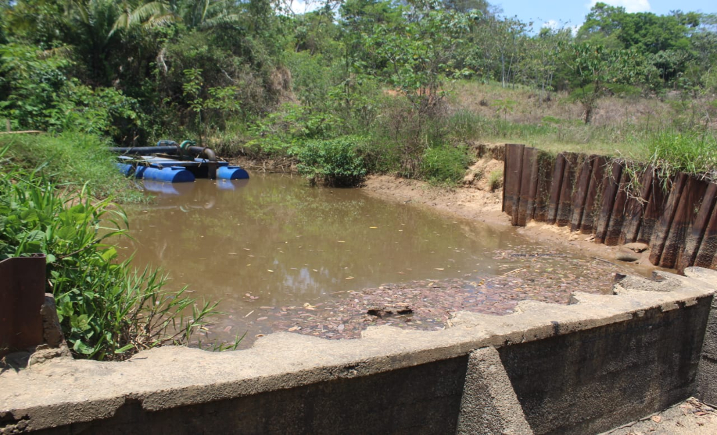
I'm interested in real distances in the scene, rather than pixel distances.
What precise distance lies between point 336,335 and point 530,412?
84.6 inches

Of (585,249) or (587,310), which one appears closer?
(587,310)

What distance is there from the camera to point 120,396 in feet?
7.56

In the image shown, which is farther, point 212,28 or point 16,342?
point 212,28

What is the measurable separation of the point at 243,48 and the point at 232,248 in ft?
56.3

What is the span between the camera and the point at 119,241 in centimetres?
808

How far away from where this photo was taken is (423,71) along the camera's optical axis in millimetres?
16047

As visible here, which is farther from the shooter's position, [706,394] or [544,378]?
[706,394]

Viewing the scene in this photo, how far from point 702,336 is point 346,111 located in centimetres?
1445

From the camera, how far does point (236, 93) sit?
21.5 meters

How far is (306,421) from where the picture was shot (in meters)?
2.81

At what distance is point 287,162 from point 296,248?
10072 millimetres

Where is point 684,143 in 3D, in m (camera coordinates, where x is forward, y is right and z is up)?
(8.00, 4.80, 1.09)

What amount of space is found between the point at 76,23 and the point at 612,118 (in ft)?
61.9

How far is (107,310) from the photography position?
355 cm

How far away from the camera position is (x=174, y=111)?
22.3 metres

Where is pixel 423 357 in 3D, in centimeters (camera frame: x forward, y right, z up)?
(301, 36, -78)

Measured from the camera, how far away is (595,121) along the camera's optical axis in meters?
18.7

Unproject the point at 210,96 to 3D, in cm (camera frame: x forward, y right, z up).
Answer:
(2288, -626, 511)

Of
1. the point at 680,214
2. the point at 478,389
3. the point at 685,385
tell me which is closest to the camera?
the point at 478,389

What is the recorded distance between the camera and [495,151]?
523 inches

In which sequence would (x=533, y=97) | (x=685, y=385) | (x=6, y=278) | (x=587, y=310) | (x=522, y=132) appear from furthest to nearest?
(x=533, y=97) → (x=522, y=132) → (x=685, y=385) → (x=587, y=310) → (x=6, y=278)

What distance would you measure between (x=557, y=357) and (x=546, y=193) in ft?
23.3
